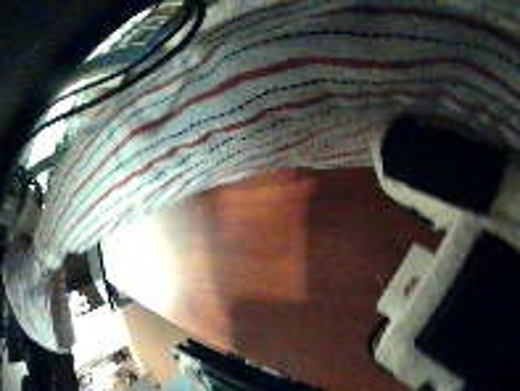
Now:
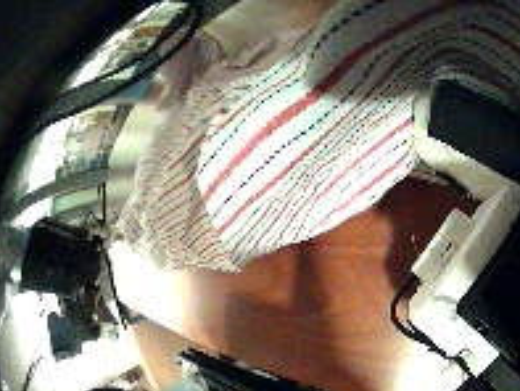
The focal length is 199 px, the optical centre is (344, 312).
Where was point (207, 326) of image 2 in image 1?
[229, 324]
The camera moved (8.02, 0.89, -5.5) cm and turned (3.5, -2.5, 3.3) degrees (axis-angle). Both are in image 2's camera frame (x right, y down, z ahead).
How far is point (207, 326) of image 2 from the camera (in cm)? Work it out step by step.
Same point in image 1: (229, 324)
Lens distortion: too large to triangulate
Depth ~ 22.7 cm
